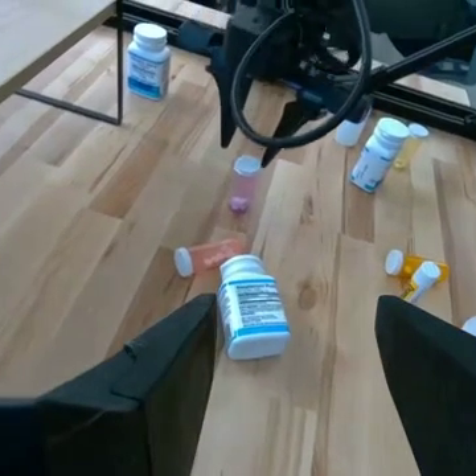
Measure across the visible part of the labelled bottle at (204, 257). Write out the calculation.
Actual span ~ 7.1 cm
Edge pixels: (175, 263), (244, 251)
Span in pixels = sqrt((244 - 175)**2 + (263 - 251)**2) = 70 px
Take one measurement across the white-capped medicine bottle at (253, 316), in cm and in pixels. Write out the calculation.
Actual span ~ 8.9 cm
Edge pixels: (243, 256), (261, 357)
Span in pixels = sqrt((261 - 243)**2 + (357 - 256)**2) = 103 px
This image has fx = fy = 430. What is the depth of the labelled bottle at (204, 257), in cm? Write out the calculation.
Distance = focal length * actual span / span in pixels = 430 * 7.1 / 70 = 43.6 cm
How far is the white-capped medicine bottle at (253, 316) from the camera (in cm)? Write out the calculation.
Distance = focal length * actual span / span in pixels = 430 * 8.9 / 103 = 37.2 cm
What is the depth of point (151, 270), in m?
0.398
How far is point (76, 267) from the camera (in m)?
0.381
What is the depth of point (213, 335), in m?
0.095
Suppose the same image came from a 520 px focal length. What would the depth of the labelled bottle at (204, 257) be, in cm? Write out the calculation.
Distance = focal length * actual span / span in pixels = 520 * 7.1 / 70 = 52.7 cm
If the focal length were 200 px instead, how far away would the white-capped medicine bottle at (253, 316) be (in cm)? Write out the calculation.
Distance = focal length * actual span / span in pixels = 200 * 8.9 / 103 = 17.3 cm
